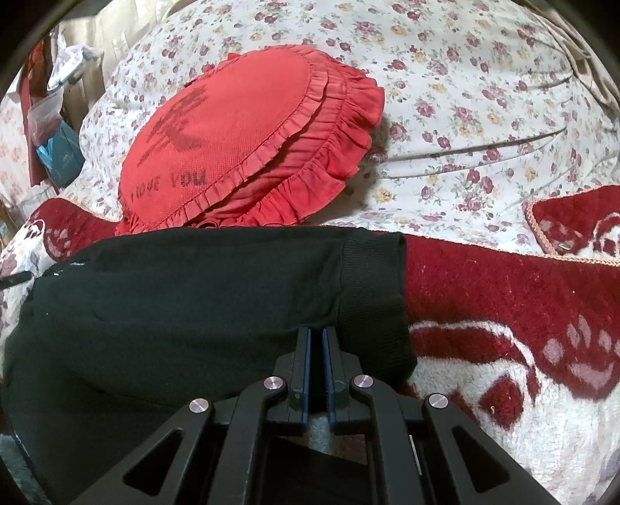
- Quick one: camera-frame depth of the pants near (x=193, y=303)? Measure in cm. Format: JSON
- {"value_cm": 14}
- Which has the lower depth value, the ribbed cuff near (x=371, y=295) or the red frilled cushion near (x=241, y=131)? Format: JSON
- {"value": "ribbed cuff"}
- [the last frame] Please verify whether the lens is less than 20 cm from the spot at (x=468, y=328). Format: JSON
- {"value": true}
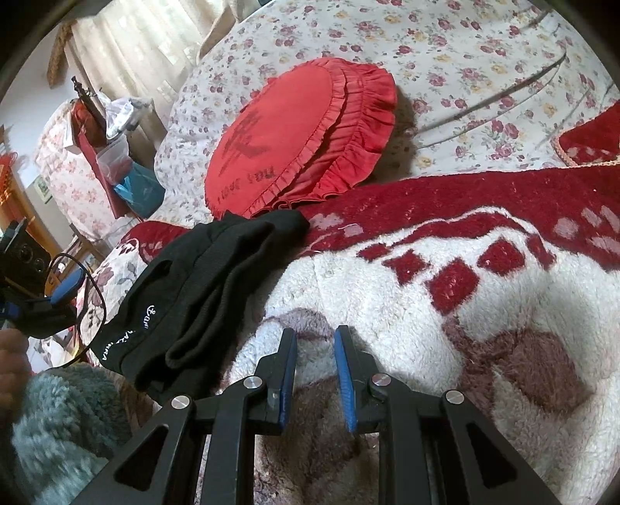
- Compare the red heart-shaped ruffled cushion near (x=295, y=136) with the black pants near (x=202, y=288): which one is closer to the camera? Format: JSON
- {"value": "black pants"}
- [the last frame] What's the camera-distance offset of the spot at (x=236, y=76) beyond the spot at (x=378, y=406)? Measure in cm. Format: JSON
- {"value_cm": 37}
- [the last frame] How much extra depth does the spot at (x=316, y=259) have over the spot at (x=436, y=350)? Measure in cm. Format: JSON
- {"value_cm": 8}
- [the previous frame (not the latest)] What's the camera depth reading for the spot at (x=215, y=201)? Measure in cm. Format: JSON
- {"value_cm": 21}
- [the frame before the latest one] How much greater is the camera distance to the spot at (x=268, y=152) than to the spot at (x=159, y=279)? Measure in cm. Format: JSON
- {"value_cm": 5}
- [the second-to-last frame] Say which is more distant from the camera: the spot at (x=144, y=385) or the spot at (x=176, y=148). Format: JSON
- {"value": "spot at (x=176, y=148)"}
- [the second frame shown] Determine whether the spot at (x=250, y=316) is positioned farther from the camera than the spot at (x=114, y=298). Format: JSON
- {"value": false}
